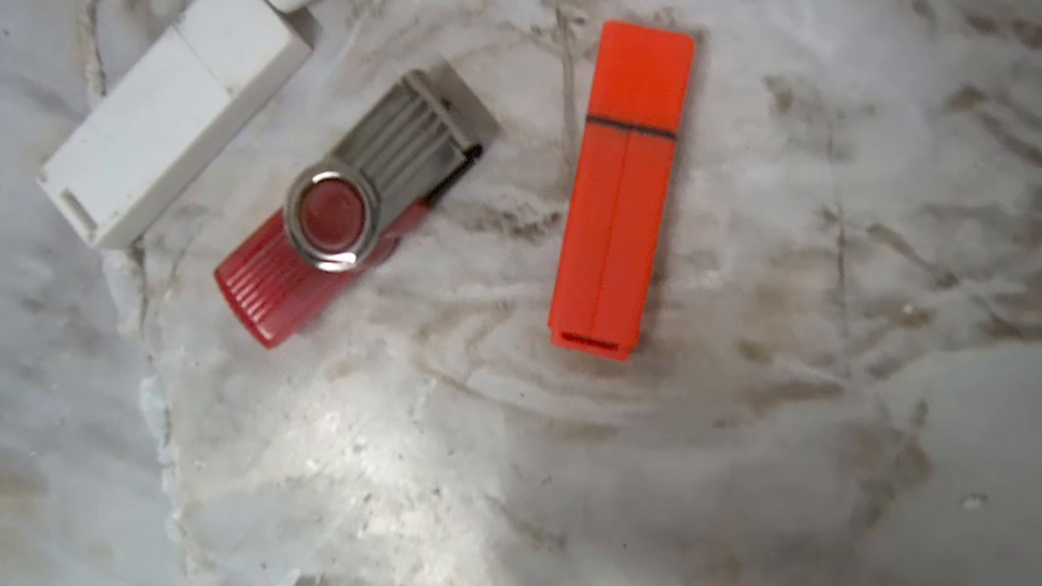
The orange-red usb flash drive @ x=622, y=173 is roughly 0.016m across.
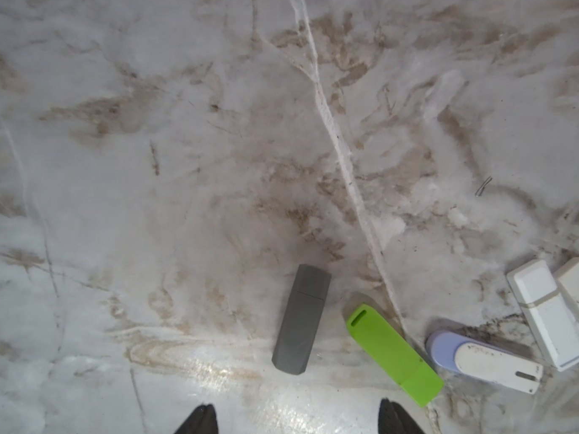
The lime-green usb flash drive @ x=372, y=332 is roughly 0.017m across.
